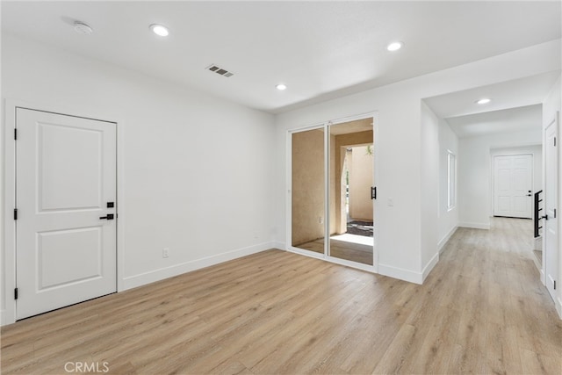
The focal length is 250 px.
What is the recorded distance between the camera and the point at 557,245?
2676 millimetres

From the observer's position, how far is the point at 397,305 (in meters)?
2.78

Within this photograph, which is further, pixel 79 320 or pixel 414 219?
pixel 414 219

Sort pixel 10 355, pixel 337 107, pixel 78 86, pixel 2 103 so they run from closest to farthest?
pixel 10 355, pixel 2 103, pixel 78 86, pixel 337 107

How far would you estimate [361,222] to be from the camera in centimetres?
601

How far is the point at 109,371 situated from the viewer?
1791 mm

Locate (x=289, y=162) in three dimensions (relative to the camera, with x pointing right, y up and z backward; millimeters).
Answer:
(171, 523, -5090)

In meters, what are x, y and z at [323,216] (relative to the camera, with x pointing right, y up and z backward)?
(0.82, -0.55, -4.75)

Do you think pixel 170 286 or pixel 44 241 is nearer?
pixel 44 241

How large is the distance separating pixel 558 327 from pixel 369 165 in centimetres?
379

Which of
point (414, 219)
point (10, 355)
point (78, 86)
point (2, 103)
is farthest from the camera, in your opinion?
point (414, 219)

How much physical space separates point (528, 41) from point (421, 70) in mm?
955

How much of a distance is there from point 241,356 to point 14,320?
2354 millimetres

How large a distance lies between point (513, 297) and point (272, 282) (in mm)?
2928

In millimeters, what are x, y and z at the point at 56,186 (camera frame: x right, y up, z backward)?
(-2444, 10, -2699)

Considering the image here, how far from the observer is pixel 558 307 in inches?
100

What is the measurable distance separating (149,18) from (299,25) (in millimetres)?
1341

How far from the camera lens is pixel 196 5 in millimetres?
2043

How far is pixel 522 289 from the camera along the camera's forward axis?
10.4 feet

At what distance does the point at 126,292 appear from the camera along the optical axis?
3109 mm

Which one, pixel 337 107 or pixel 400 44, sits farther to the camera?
pixel 337 107

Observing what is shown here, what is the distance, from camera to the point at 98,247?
2.99 metres

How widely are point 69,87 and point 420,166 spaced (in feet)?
14.4
